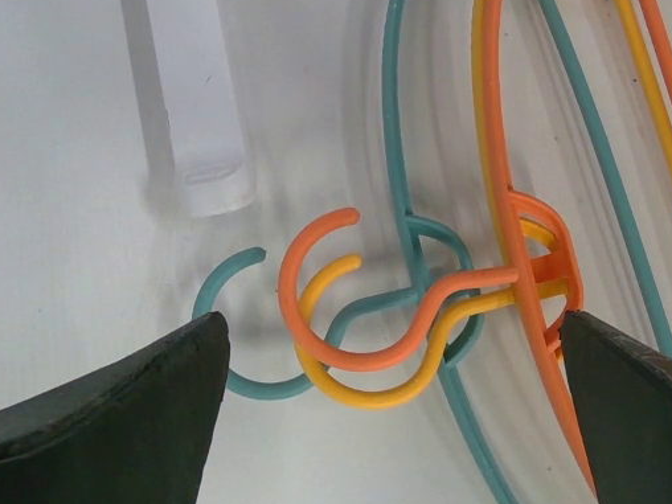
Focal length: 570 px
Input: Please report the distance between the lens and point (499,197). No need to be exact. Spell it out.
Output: two hundred twenty-three millimetres
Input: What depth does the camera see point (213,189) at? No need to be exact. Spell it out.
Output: two hundred thirty-three millimetres
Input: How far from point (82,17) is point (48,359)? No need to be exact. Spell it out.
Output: one hundred fifty-seven millimetres
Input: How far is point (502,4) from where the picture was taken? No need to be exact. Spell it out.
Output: two hundred sixty-five millimetres
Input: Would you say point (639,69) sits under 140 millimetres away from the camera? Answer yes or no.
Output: no
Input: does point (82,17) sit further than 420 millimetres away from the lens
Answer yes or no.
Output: no
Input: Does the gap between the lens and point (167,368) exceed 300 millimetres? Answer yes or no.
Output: no
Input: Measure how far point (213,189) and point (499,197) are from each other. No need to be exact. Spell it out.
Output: one hundred fourteen millimetres
